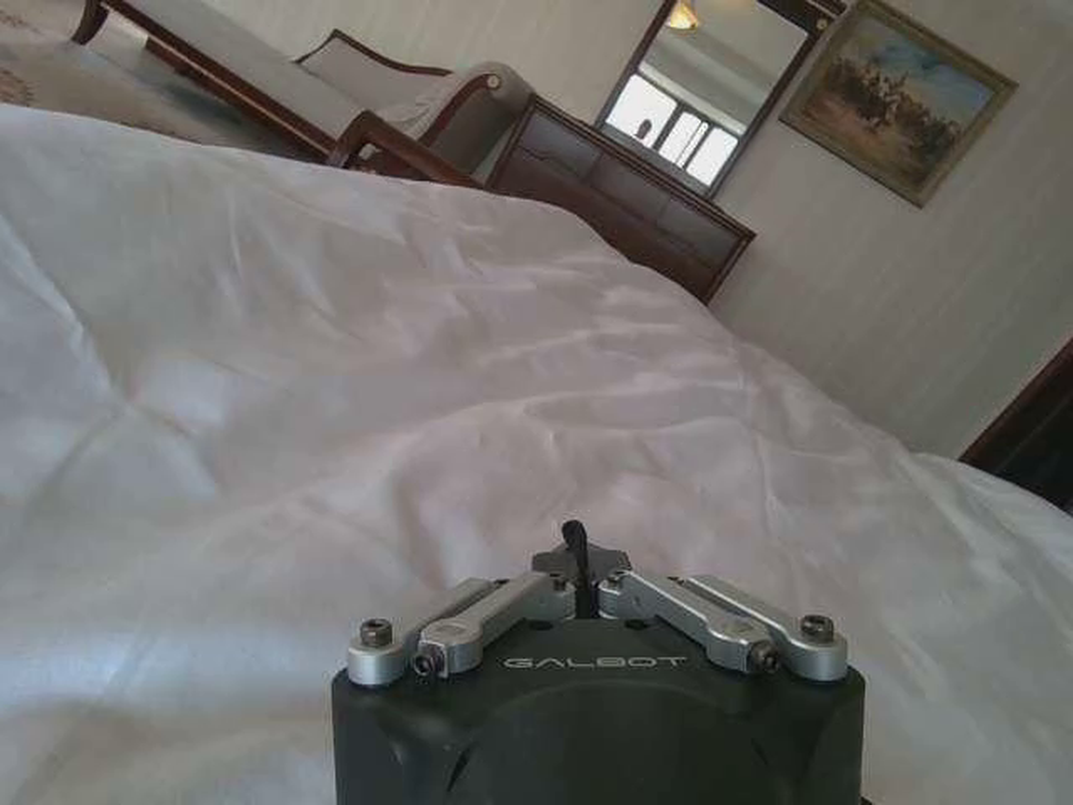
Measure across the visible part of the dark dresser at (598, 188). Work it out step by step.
Physical span ≈ 112.5 cm
Edge pixels: (510, 140), (734, 263)
Span in pixels = √((734 − 510)² + (263 − 140)²) = 256 px
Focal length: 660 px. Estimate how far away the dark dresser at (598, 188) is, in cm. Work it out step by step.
Distance = focal length × physical span ÷ span in pixels = 660 × 112.5 ÷ 256 = 290.0 cm
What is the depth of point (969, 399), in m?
3.286
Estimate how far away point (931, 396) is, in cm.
332.0
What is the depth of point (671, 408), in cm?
55.9
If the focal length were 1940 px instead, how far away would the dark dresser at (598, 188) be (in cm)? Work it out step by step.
Distance = focal length × physical span ÷ span in pixels = 1940 × 112.5 ÷ 256 = 852.5 cm
